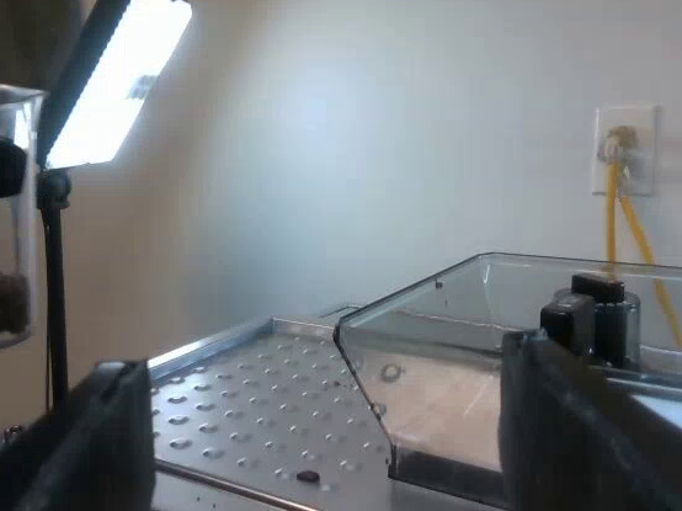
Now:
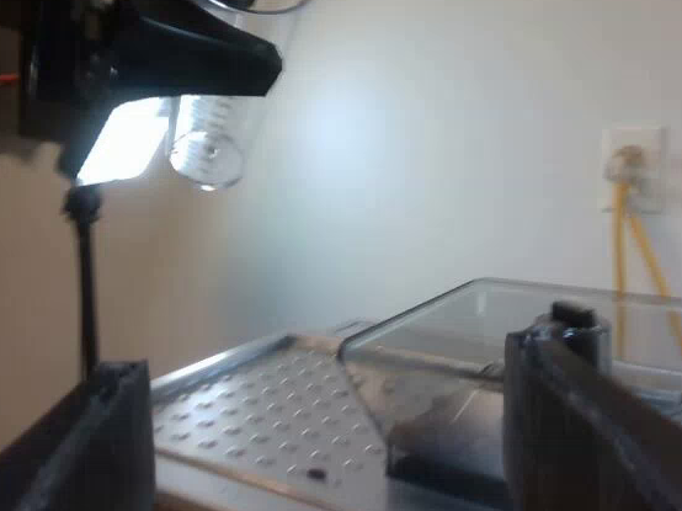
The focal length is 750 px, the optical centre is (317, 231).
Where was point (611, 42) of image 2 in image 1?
[601, 18]
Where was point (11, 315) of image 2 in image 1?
out of view
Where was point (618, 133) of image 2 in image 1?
[610, 113]
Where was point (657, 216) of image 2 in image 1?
[651, 197]
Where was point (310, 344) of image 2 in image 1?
[295, 330]
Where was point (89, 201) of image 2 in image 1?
[59, 186]
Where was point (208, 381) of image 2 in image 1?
[181, 372]
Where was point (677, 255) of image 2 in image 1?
[672, 238]
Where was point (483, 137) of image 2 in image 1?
[470, 119]
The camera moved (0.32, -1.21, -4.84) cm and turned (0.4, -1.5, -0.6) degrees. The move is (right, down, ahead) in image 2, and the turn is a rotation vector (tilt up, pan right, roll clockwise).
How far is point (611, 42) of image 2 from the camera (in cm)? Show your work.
Match in image 1: (601, 18)
Lens distortion: small
With the camera's turn undone = (601, 18) rotated by (-0.4, 1.5, 0.6) degrees = (625, 25)
Parallax in y = 25 - 42 = -17 px
Pixels from centre = 25 - 231 = -206 px
Depth = (focal length * move down - pixels from centre * move ahead) / parallax = (750 * (-1.21) - (-206) * (-4.84)) / (-17) = (-907.5 - 997.04) / (-17) = -1904.54 / (-17) = 112.0 cm
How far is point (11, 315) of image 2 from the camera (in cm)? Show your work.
Match in image 1: out of view, so can't triangulate
Estimated depth ≈ 202.3 cm
